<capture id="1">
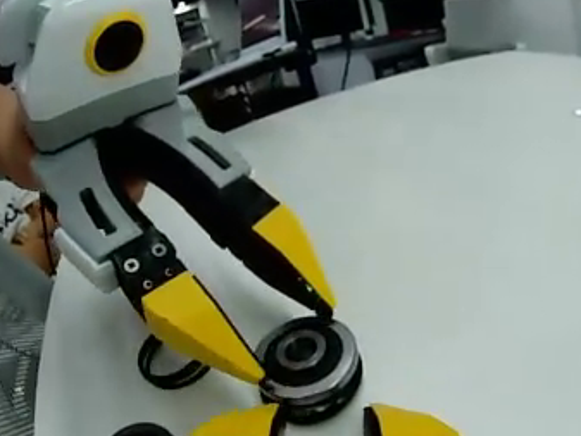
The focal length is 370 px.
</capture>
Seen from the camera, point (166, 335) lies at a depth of 118 millimeters.
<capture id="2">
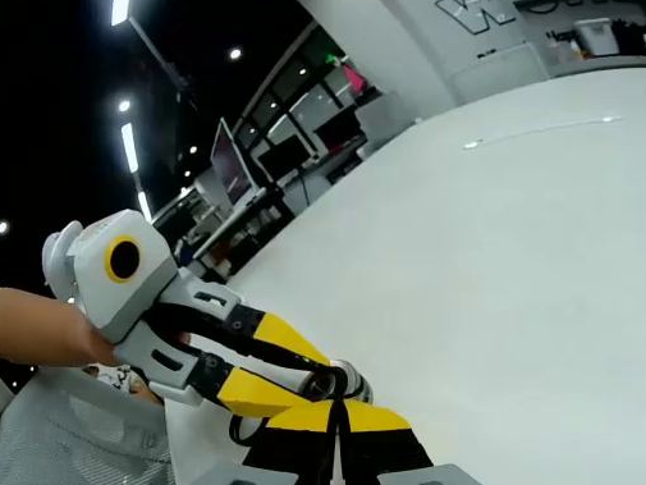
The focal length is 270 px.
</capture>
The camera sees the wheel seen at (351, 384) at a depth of 123 millimeters.
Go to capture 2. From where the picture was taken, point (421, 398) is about 110 millimeters away.
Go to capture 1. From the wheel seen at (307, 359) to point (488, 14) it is 2325 millimeters.
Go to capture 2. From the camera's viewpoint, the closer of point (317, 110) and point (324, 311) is point (324, 311).
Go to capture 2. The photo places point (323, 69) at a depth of 3072 millimeters.
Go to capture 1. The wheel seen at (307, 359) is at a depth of 126 millimeters.
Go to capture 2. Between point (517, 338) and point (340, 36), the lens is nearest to point (517, 338).
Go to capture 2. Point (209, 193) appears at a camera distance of 4581 millimeters.
